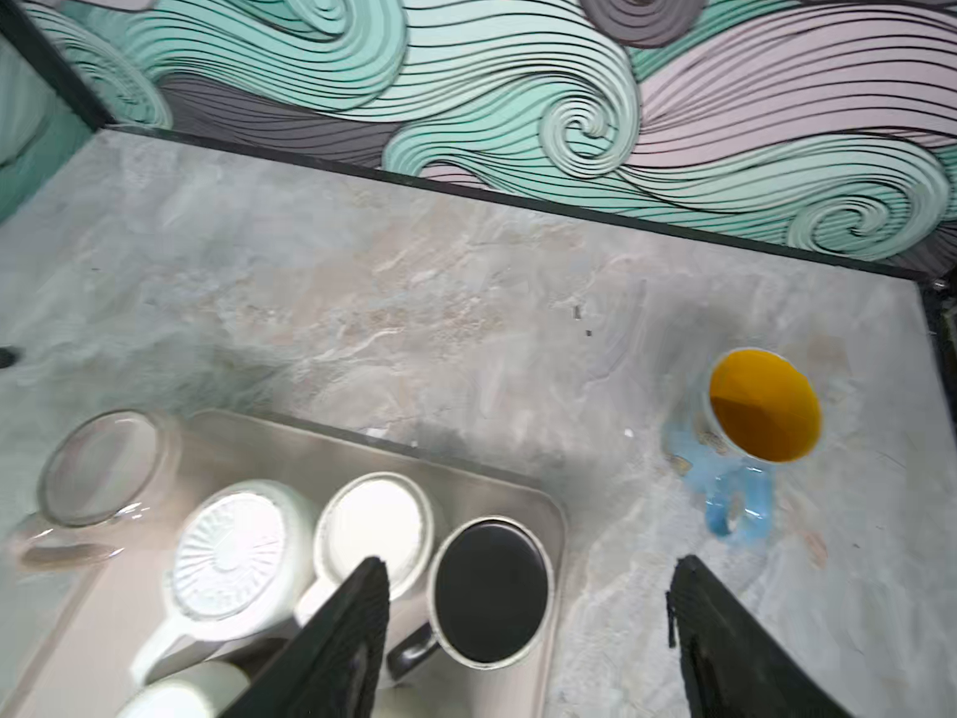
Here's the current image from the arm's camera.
[request] If you use the mug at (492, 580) as a reference, is the beige tray at (75, 680) on the left or the right in the photo?
[reply] left
[request] If only the handle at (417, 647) can move, must it move right to line up with the gripper? Write 1 for yes and 0 for no.
[reply] 1
[request] Would 2 in of travel straight ahead put the fingertips further forward than the beige tray at (75, 680)? Write 1 for yes and 0 for no.
[reply] 0
